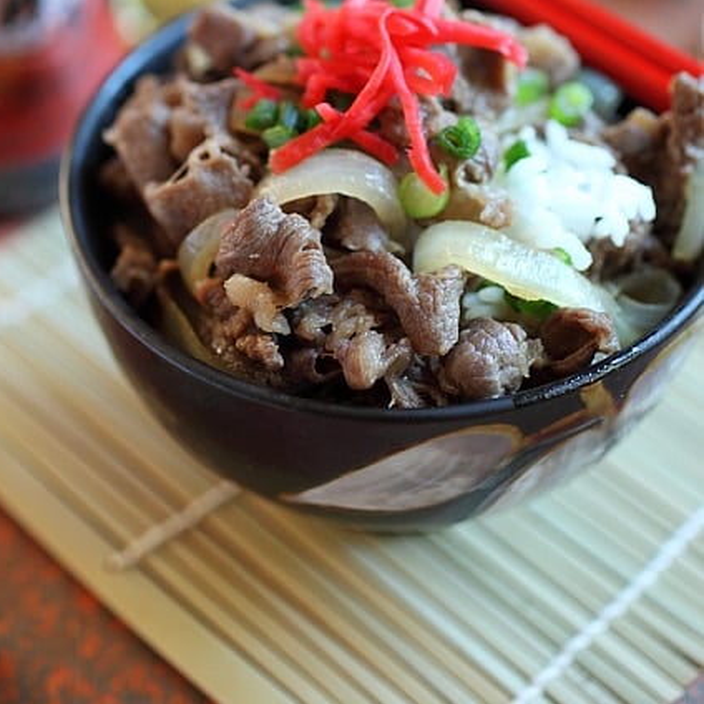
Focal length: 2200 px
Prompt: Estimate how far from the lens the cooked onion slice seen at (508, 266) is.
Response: about 0.409 m

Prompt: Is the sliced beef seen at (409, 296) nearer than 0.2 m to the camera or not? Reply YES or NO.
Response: NO

